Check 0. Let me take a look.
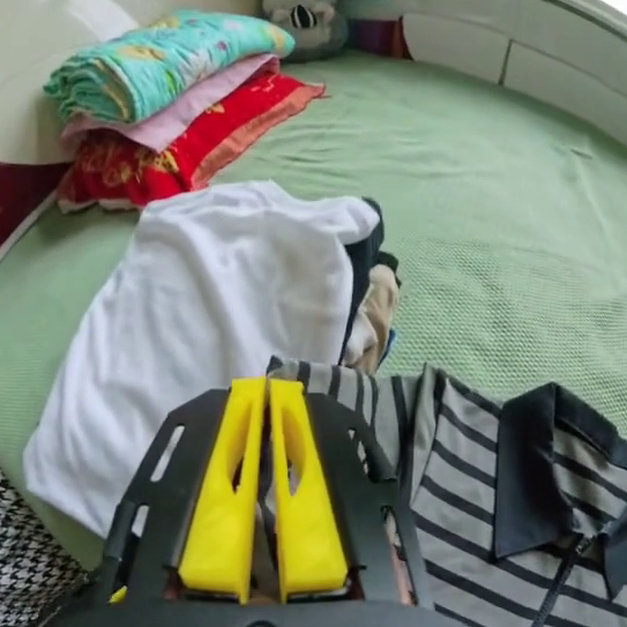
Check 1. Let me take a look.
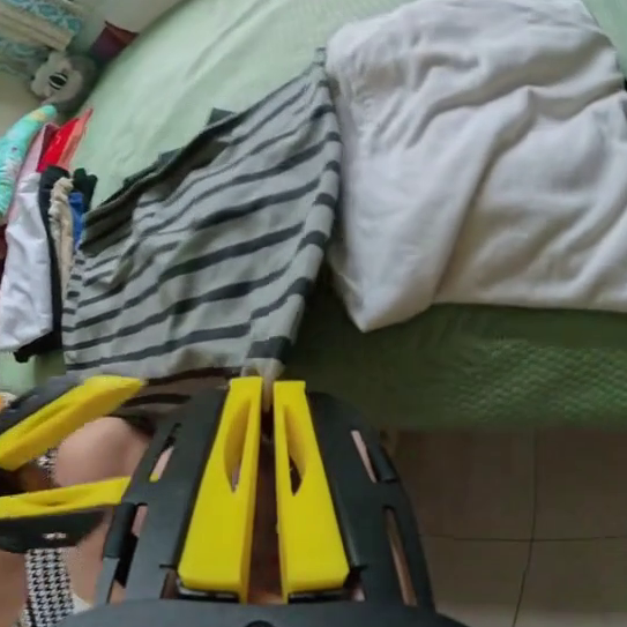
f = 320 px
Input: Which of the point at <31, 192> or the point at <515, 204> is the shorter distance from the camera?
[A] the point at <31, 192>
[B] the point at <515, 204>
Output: [B] the point at <515, 204>
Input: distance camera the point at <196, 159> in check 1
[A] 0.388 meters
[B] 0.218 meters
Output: [A] 0.388 meters
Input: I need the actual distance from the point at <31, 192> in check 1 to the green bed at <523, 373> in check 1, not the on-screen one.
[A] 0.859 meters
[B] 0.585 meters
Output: [A] 0.859 meters
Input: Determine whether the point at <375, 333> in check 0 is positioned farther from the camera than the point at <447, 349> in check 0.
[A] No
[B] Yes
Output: [A] No
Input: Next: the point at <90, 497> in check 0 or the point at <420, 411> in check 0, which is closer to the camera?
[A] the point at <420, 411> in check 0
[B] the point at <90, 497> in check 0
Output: [B] the point at <90, 497> in check 0
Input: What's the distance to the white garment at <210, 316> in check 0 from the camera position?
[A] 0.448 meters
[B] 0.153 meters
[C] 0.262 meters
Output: [C] 0.262 meters
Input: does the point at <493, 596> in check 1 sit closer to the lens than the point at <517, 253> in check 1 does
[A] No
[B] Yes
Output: [A] No
